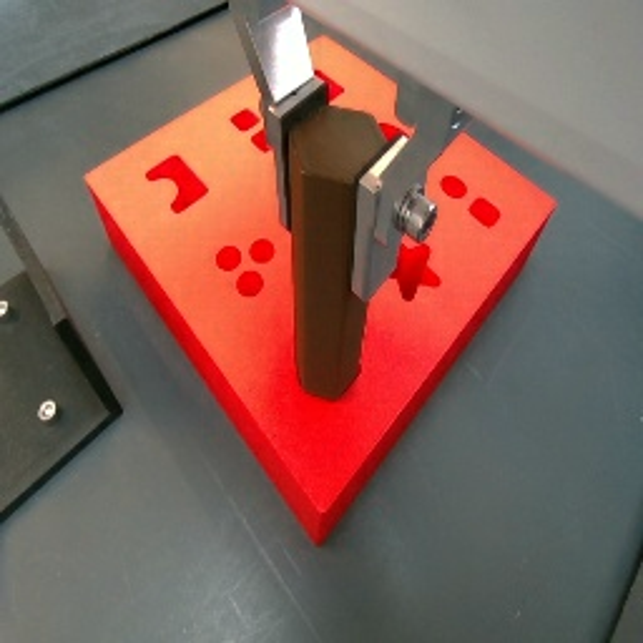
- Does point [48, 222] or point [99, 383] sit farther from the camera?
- Point [48, 222]
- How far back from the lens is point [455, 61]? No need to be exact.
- 69 mm
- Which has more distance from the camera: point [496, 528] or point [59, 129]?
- Point [59, 129]
